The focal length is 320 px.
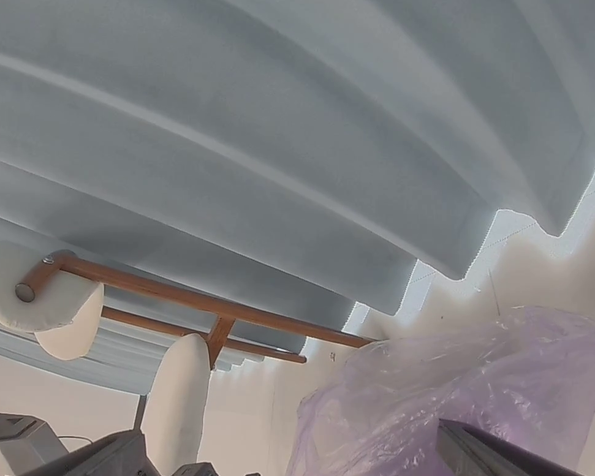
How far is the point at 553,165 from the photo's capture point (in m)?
0.365

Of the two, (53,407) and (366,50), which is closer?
(366,50)

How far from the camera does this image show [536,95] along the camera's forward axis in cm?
32.0

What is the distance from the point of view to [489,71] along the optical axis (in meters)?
0.298

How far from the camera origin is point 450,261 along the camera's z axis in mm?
535

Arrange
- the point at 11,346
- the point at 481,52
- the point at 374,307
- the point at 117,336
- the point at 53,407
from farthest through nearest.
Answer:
1. the point at 53,407
2. the point at 11,346
3. the point at 117,336
4. the point at 374,307
5. the point at 481,52

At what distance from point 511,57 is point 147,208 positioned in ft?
1.720

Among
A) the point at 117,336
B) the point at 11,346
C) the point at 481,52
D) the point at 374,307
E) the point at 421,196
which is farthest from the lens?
the point at 11,346

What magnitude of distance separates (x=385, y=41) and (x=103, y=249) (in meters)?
0.597

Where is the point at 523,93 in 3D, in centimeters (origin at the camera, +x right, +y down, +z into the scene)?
(26.7, -17.9, 31.9)

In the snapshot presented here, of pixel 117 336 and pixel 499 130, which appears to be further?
pixel 117 336

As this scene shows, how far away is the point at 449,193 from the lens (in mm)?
492

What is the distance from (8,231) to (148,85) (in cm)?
48.7

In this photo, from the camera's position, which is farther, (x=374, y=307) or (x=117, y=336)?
(x=117, y=336)

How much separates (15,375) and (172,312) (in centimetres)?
361.1

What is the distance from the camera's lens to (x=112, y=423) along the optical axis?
2.949 m

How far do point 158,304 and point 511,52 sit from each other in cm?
83.4

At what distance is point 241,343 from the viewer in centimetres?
85.2

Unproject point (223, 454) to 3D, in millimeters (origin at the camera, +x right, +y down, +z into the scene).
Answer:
(-318, 917, 1149)

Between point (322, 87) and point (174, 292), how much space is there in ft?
1.222

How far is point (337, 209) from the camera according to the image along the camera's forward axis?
462 millimetres

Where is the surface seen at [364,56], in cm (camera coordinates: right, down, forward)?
(7.1, -19.7, 32.0)

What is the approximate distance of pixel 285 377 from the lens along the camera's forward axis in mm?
1003
